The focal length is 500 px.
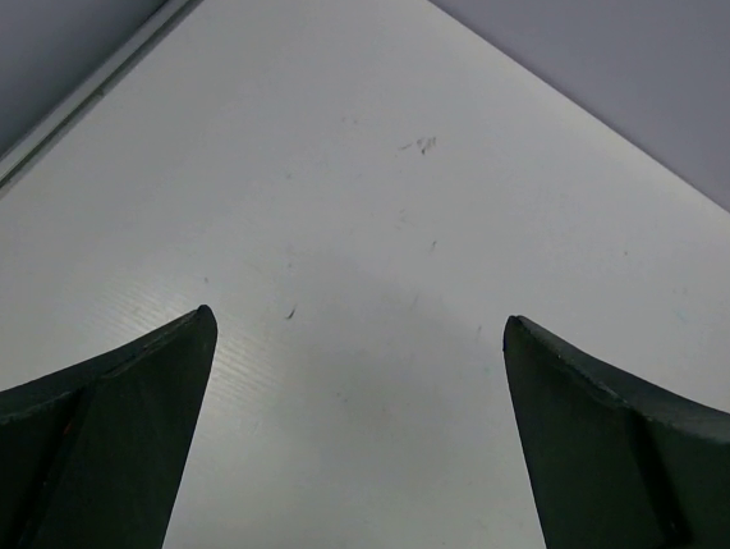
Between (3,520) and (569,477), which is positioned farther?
(569,477)

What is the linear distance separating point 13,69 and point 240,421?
0.307 m

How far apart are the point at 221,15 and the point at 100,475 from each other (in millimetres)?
467

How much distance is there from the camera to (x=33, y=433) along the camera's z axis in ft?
0.243

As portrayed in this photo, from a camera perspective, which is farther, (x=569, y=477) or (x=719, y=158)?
(x=719, y=158)

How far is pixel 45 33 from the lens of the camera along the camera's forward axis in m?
0.377

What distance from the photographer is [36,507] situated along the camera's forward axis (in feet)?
0.247

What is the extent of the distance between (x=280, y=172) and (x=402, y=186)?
0.111 m

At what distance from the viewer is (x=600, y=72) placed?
51.0 centimetres

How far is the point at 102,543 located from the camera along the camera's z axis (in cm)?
9.3

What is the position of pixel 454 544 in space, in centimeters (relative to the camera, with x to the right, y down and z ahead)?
(6.8, 20.6, 38.1)

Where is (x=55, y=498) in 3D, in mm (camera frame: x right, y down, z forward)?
(-48, 35, 79)

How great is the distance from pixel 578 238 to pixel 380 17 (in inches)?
12.08

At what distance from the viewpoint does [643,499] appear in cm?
7.1

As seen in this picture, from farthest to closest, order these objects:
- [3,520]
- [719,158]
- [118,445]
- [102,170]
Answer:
1. [719,158]
2. [102,170]
3. [118,445]
4. [3,520]

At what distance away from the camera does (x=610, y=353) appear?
18.66 inches

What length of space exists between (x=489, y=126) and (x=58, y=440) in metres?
0.500

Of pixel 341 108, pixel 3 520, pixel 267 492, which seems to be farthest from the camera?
pixel 341 108

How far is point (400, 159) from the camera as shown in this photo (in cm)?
46.9

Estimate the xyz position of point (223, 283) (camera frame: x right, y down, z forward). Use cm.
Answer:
(-10.9, 0.7, 38.9)

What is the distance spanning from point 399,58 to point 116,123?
27.4 centimetres

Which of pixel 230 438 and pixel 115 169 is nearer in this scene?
pixel 230 438

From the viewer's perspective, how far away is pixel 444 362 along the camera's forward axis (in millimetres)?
423
